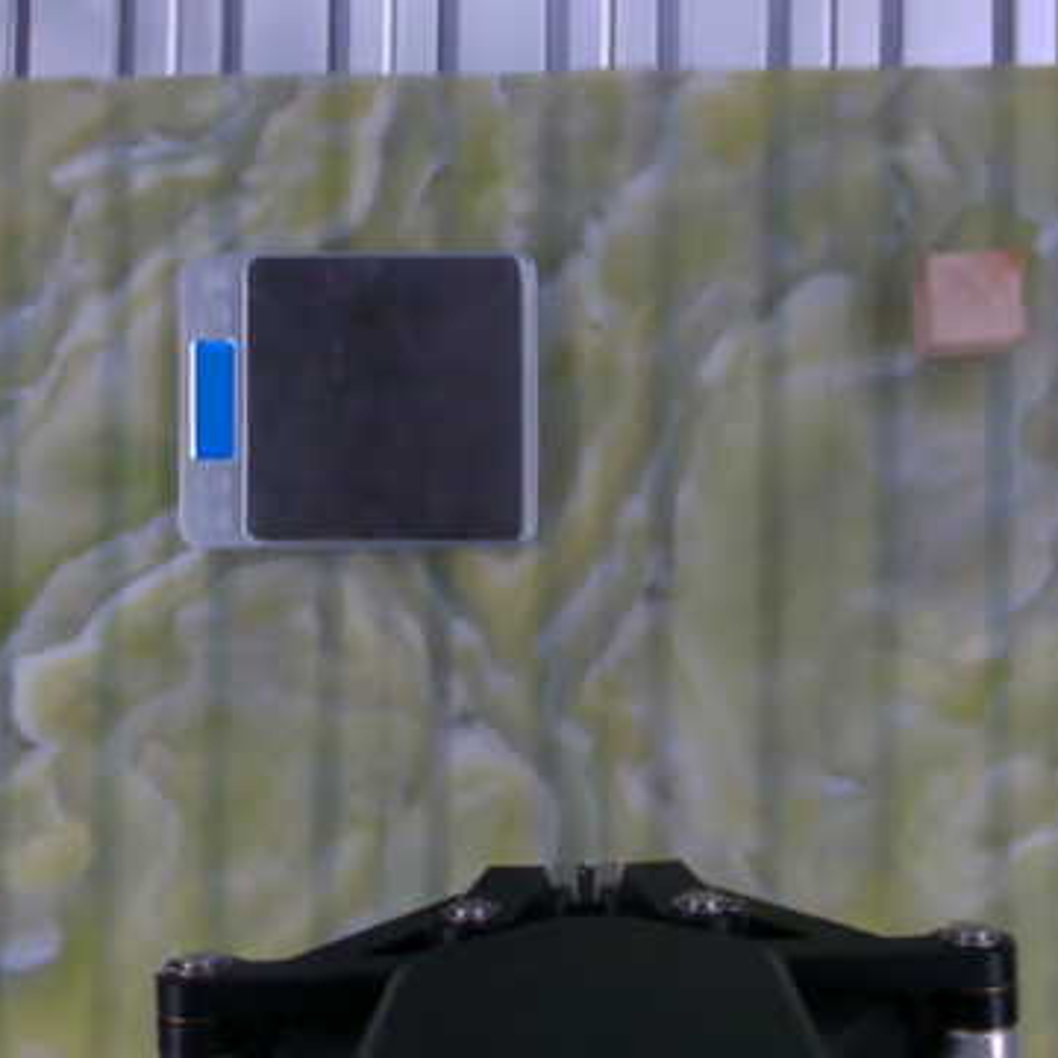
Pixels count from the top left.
Could a parallel gripper set to 0.67 inches close around the block? Return a boolean.
false
